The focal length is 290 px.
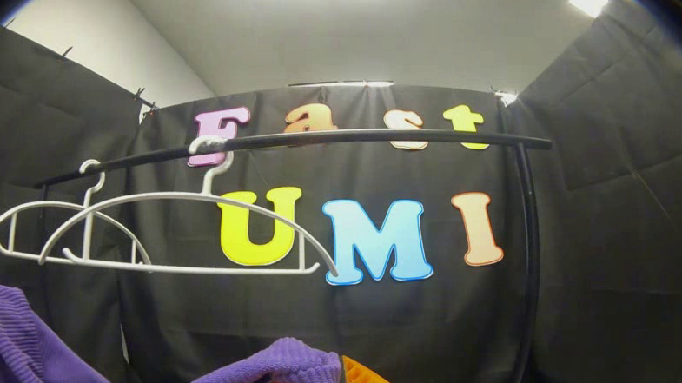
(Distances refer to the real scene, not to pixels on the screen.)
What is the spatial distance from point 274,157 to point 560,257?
3.570 ft

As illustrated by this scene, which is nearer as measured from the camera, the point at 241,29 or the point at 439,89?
the point at 439,89

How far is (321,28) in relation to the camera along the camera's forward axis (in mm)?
1930

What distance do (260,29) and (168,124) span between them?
1393mm

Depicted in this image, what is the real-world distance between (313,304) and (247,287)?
0.20 m

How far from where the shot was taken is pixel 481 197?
92.9 centimetres

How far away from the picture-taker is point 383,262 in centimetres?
81.1

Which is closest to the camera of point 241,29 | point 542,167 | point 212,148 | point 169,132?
point 212,148

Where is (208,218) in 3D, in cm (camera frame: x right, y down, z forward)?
(-46.1, 9.4, 88.9)

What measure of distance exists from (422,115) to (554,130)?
0.56 metres

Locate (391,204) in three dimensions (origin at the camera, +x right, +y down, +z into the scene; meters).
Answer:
(0.167, 0.046, 0.915)

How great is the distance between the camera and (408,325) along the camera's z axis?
70.8 centimetres

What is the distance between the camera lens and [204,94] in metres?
2.49

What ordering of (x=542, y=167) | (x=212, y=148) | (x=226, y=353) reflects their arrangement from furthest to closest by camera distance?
(x=542, y=167) > (x=226, y=353) > (x=212, y=148)

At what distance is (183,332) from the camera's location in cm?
65.5

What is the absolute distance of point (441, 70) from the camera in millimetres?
2430

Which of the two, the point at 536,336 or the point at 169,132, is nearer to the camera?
the point at 536,336

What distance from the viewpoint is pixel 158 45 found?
1.73m

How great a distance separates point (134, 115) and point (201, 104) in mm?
369

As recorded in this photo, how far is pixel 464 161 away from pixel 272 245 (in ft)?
2.57

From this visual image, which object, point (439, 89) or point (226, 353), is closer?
point (226, 353)

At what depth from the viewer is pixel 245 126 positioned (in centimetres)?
110.3

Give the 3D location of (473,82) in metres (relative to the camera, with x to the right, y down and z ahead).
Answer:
(1.390, -1.359, 2.536)
